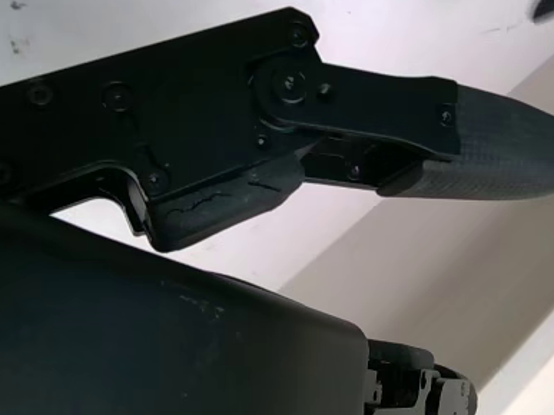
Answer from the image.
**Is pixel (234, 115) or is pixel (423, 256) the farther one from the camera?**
Pixel (423, 256)

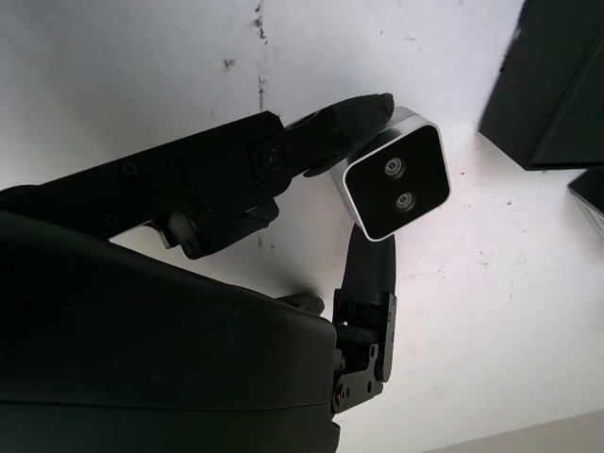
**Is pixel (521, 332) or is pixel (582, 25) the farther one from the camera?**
Pixel (521, 332)

